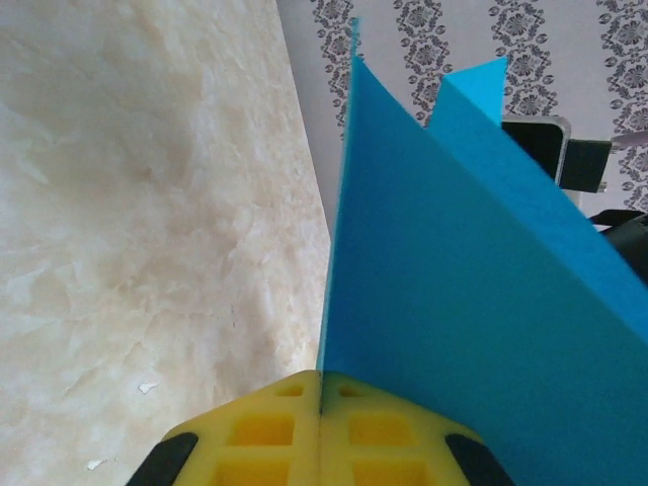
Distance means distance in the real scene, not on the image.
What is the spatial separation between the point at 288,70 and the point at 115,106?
0.40 meters

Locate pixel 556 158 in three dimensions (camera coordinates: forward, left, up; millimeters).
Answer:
(181, -109, 40)

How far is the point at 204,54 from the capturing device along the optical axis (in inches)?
15.85

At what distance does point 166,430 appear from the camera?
274 millimetres

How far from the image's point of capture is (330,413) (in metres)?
0.07

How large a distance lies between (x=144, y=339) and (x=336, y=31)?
606 mm

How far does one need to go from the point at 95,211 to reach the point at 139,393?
0.12 meters

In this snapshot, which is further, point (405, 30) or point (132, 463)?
point (405, 30)

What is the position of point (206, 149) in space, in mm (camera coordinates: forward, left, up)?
(377, 106, 92)

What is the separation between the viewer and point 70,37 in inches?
10.06

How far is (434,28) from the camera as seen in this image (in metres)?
0.62

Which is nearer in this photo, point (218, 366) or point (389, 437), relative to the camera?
point (389, 437)

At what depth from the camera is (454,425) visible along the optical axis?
0.07m

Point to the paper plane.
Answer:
(456,284)

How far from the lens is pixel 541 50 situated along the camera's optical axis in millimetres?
581

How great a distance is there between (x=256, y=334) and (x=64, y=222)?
221 mm

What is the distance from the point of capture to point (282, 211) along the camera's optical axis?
0.52m

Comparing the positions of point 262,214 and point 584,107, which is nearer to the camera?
point 262,214
